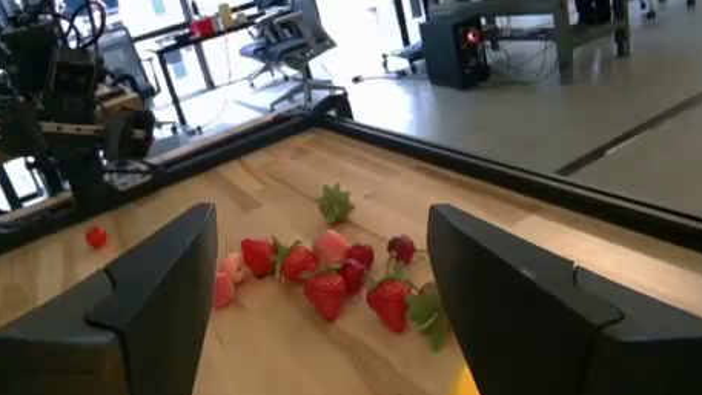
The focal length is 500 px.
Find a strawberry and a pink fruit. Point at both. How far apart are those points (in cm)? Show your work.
Strawberry: at (326, 285), depth ≈ 37.5 cm
Pink fruit: at (329, 243), depth ≈ 43.6 cm
Difference in the image plane ≈ 2.0 cm
Depth difference = 43.6 − 37.5 = 6.1 cm
Distance = √(difference in the image plane² + depth difference²) = √(2.0² + 6.1²) = 6.4 cm
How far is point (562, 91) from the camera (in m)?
3.177
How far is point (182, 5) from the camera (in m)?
5.058
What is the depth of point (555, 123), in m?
2.757
